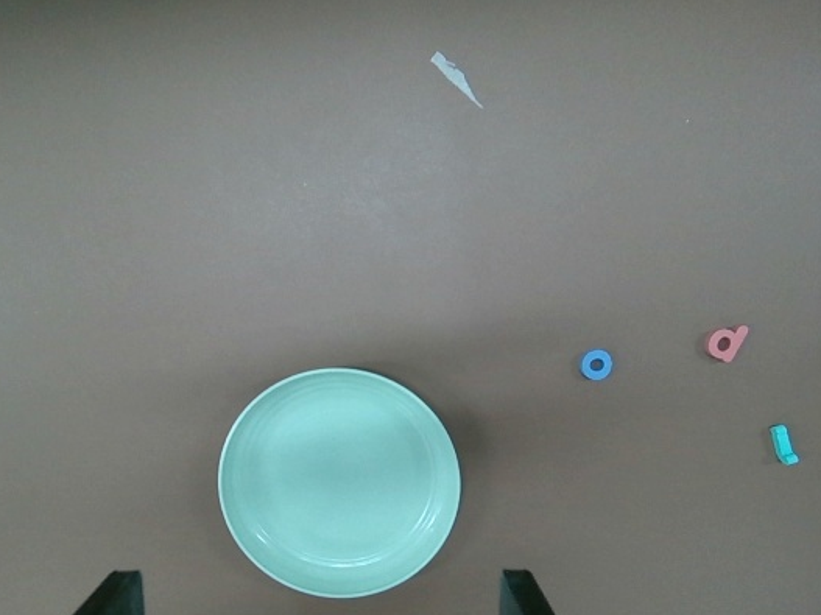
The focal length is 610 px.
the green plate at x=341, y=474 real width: 0.196 meters
